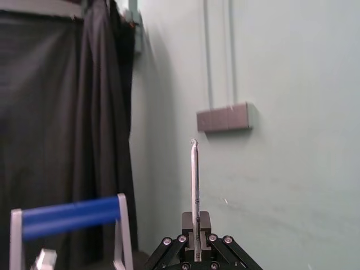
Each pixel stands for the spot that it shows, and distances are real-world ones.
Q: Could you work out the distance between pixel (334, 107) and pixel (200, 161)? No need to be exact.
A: 2 feet.
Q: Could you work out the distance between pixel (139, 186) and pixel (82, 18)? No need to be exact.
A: 4 feet.
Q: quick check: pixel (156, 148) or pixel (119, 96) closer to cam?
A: Pixel (119, 96).
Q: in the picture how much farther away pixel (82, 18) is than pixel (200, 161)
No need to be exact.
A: 1 foot.
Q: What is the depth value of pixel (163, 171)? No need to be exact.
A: 4 feet.
